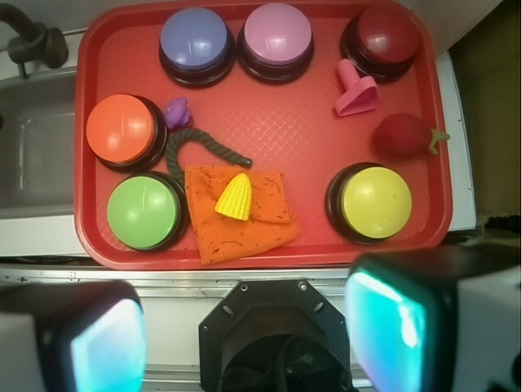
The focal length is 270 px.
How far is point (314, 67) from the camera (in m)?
0.302
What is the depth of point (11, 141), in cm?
29.1
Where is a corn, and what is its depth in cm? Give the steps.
Position in the image: (235, 199)
Endpoints: (230, 217), (243, 173)
Span in the image = √((243 − 230)² + (217 − 173)²) = 46 px
Actual span ≈ 4.4 cm
Depth = focal length × actual span / span in the image = 270 × 4.4 / 46 = 25.8 cm
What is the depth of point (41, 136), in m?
0.293
